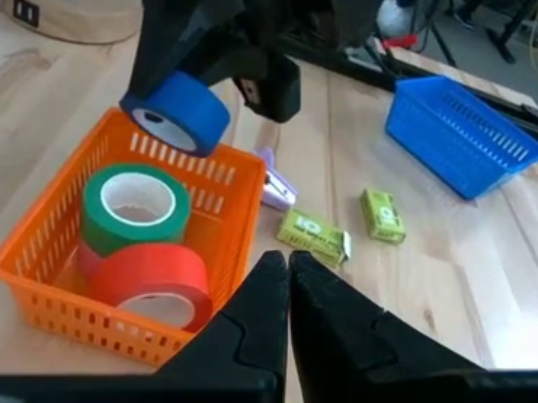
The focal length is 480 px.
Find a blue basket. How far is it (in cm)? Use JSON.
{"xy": [473, 147], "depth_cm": 46.2}
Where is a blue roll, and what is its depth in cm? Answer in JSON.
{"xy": [185, 117], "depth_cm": 26.1}
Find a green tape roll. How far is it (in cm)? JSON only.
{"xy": [135, 200], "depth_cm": 27.6}
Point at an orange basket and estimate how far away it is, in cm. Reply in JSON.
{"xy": [32, 264], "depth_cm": 24.2}
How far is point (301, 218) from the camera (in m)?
0.361
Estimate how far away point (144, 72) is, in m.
0.251
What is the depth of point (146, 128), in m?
0.275
